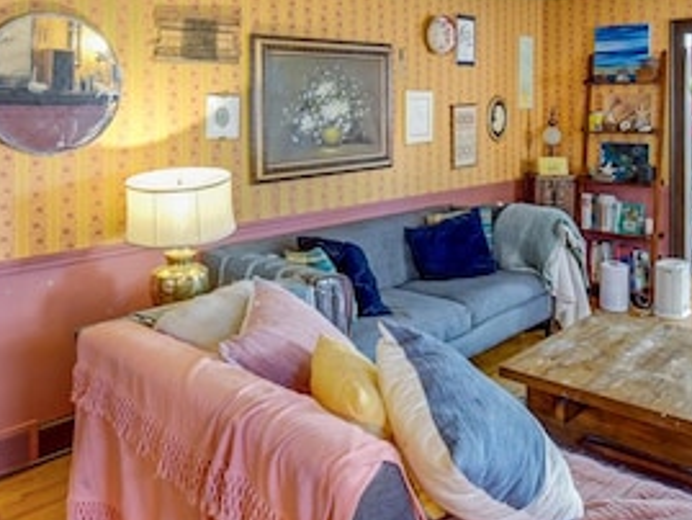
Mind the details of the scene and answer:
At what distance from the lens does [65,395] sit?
3280mm

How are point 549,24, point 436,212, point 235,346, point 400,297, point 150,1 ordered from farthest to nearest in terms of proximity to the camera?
point 549,24 > point 436,212 > point 400,297 > point 150,1 > point 235,346

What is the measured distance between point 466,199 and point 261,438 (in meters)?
3.73

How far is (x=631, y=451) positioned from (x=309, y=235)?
1.89m

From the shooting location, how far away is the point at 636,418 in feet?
8.37

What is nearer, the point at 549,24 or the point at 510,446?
the point at 510,446

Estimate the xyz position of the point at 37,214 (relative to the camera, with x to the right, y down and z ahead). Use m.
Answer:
(-1.28, -0.22, 3.07)

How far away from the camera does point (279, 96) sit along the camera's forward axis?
12.4ft

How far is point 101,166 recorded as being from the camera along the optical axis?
3.23 meters

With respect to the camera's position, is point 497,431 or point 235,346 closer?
point 497,431

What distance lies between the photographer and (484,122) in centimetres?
522

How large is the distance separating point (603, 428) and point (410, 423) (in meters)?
1.54

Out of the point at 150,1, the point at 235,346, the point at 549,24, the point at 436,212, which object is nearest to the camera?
the point at 235,346

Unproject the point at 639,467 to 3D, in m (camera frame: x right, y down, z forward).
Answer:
(1.18, 0.80, 2.77)

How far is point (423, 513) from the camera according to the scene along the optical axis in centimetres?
167

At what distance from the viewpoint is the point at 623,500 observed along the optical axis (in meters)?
1.79

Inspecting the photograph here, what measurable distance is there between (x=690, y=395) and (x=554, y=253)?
1.77 meters

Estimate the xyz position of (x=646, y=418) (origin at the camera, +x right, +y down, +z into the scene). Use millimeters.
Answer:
(1103, 559, 2501)

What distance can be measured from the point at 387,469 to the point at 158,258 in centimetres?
229

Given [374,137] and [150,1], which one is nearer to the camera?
[150,1]

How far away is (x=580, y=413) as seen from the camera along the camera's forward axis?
2958 mm

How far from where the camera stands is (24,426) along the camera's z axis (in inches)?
126

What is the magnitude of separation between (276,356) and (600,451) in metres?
1.55
